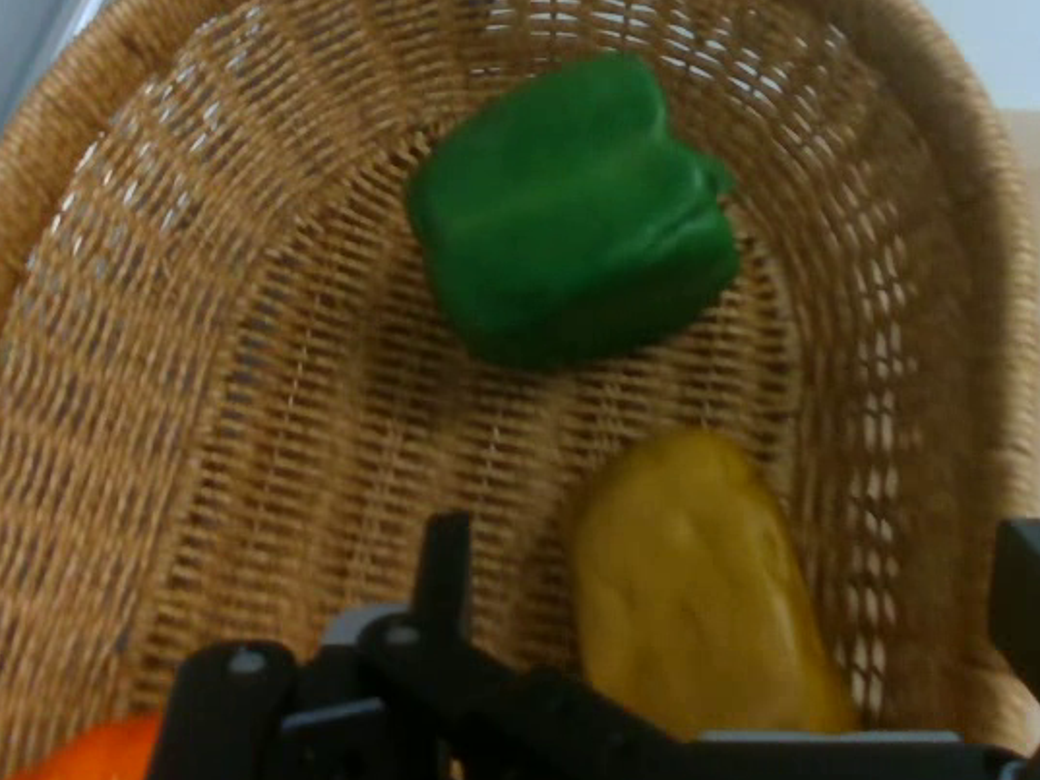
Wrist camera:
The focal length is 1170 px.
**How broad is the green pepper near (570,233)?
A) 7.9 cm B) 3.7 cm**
A

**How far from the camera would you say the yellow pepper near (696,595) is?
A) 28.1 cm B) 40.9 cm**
A

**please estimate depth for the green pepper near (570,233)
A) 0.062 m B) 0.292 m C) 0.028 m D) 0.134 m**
B

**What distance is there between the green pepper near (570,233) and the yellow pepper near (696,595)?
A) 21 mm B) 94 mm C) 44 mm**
B

